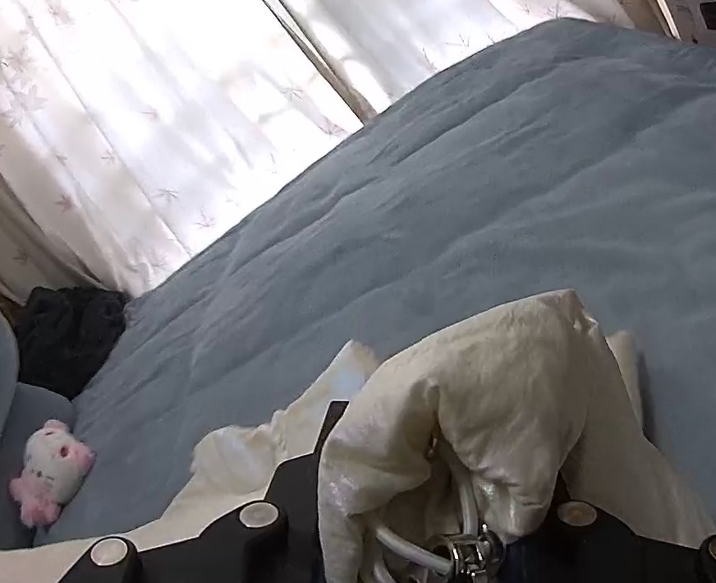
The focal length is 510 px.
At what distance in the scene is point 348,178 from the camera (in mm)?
1121

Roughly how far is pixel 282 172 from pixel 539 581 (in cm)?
178.3

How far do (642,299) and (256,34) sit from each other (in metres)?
1.59

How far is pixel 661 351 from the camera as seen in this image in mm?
327

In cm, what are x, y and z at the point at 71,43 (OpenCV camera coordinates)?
(-107.8, -89.8, 149.7)

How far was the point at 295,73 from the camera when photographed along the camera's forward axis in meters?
1.63

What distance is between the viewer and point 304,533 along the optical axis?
8.5cm

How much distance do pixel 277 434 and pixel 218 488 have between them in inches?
3.47

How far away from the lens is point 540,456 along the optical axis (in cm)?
8.0

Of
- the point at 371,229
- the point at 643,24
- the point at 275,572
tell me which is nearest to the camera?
the point at 275,572

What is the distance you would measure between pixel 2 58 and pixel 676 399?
88.26 inches

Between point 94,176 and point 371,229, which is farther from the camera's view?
point 94,176

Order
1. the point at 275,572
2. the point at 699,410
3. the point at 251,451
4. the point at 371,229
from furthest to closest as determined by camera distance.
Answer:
the point at 371,229
the point at 251,451
the point at 699,410
the point at 275,572

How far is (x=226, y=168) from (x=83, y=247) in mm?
728

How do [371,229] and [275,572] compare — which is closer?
[275,572]

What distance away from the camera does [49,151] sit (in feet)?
5.51

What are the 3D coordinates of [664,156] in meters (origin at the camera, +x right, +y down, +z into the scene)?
(0.346, -0.155, 0.488)

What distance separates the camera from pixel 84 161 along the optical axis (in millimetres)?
1714

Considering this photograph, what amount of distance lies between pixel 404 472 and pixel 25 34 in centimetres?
213.3

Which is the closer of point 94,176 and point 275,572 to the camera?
point 275,572

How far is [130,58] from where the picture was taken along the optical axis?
155.8 cm

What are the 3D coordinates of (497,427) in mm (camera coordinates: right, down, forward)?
(24, 23, 82)

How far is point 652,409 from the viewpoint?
0.30m
